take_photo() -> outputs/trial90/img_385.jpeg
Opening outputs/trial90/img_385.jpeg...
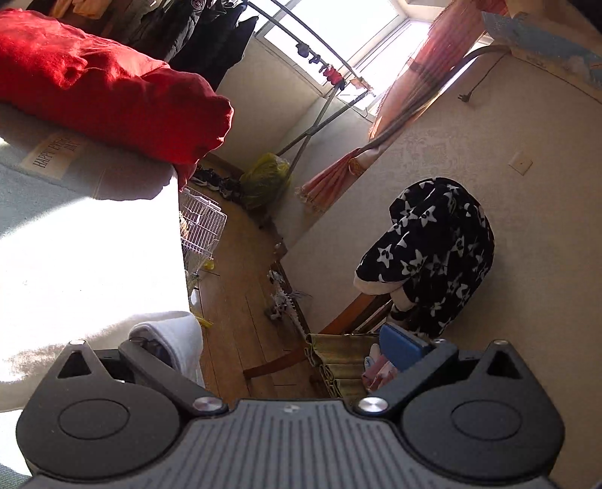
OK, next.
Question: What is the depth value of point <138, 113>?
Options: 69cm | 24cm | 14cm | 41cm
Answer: 41cm

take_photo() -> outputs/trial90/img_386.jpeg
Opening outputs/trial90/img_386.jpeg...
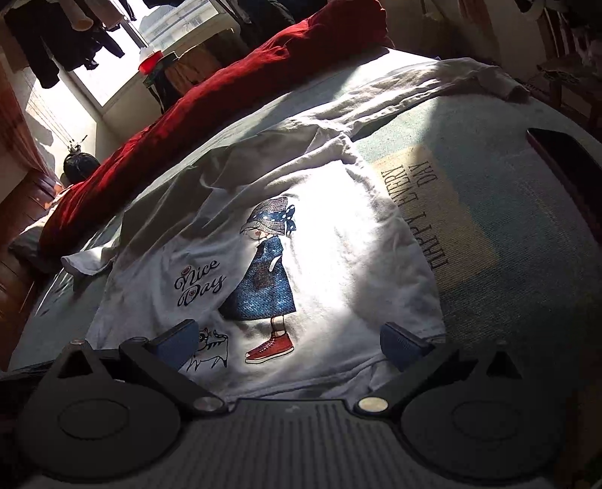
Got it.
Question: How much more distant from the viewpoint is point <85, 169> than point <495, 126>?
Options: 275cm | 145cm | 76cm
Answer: 145cm

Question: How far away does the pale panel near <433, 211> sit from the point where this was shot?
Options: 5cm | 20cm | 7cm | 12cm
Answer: 20cm

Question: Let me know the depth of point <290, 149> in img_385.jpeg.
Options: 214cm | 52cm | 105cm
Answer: 214cm

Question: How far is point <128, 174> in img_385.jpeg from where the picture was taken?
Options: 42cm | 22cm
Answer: 42cm

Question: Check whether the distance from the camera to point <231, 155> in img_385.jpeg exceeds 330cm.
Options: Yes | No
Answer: No

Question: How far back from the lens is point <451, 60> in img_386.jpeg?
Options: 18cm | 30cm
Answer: 30cm

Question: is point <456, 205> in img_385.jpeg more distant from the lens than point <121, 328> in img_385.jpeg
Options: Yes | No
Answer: Yes

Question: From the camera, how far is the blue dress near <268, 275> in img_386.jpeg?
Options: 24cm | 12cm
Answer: 24cm

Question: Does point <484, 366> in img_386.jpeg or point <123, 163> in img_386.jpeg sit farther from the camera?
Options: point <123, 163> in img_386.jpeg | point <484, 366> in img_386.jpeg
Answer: point <123, 163> in img_386.jpeg

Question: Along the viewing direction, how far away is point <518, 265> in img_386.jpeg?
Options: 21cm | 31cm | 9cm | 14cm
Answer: 14cm

